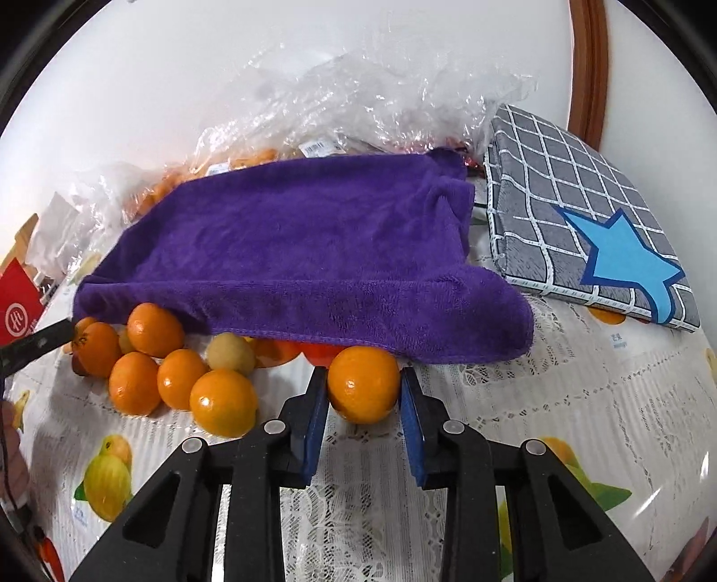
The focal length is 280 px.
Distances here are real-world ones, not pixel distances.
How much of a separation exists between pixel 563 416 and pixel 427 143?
30.7 cm

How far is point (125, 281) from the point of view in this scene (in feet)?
0.681

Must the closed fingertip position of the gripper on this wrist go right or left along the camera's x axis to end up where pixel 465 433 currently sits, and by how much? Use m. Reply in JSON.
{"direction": "right", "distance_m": 0.030}

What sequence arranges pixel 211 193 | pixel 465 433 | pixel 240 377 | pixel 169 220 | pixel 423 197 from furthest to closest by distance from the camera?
pixel 211 193 > pixel 169 220 > pixel 423 197 > pixel 240 377 > pixel 465 433

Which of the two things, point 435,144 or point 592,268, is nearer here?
point 592,268

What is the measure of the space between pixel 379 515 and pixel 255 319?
12.1 centimetres

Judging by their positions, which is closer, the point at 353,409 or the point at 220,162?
the point at 353,409

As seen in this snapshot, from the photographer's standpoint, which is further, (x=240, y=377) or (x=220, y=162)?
(x=220, y=162)

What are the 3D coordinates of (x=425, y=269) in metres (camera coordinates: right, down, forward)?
(0.041, -0.022, 0.179)

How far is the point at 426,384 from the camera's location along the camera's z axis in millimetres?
134

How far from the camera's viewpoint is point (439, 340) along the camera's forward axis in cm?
12.8

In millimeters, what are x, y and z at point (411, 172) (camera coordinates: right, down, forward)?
(50, -135, 259)

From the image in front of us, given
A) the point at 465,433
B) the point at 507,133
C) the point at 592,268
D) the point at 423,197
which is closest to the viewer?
the point at 465,433

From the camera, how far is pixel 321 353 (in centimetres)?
15.1

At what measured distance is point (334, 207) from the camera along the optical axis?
0.834 feet

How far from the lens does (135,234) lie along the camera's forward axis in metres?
0.228

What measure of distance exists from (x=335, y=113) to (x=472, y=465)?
1.295 feet

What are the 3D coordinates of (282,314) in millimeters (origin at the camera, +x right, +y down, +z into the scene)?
(-44, 6, 145)

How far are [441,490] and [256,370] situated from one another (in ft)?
0.381

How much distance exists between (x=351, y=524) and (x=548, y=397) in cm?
11.6

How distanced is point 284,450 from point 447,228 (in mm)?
153

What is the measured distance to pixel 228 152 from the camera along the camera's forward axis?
0.344 metres

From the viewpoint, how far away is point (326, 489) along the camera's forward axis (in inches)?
3.96

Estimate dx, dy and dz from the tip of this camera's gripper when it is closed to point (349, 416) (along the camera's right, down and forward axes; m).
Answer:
(-0.007, 0.009, -0.024)

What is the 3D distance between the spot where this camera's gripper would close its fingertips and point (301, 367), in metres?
0.039

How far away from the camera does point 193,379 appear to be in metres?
0.118

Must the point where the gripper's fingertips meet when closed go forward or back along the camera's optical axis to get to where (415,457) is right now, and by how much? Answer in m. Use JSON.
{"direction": "back", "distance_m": 0.054}
